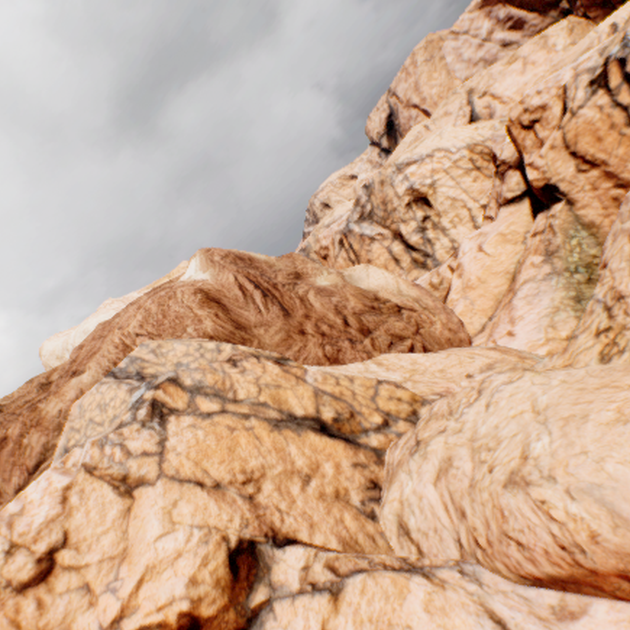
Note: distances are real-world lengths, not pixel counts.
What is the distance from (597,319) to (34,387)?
1920 centimetres

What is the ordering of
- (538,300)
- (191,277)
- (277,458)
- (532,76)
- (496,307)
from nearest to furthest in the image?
(277,458)
(191,277)
(538,300)
(496,307)
(532,76)

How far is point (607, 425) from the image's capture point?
6066 millimetres

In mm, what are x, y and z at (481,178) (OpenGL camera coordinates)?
(13223, 11142, -39574)

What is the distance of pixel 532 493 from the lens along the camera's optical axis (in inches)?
241

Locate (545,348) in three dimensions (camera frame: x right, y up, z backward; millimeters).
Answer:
(9590, -1391, -21142)

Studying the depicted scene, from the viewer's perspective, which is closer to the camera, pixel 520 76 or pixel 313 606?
pixel 313 606

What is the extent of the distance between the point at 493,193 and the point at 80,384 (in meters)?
28.6

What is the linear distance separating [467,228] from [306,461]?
1354 inches

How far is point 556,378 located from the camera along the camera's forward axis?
7727mm

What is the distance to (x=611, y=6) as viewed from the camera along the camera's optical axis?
58.6m

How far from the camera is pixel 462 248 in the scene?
3029 cm

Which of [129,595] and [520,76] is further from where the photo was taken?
[520,76]

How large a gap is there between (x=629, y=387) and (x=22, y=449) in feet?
49.0

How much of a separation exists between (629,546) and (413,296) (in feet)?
61.5

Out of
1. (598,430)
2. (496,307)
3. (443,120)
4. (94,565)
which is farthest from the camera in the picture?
(443,120)

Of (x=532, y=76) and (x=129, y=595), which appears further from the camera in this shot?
(x=532, y=76)

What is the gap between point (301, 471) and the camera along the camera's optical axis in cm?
914

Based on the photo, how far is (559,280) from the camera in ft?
75.8

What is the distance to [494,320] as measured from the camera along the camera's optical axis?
25404mm

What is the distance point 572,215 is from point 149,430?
22.6 metres

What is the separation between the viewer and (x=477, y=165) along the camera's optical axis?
39.7 m

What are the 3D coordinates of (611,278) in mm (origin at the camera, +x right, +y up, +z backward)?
(4851, 614, -8384)
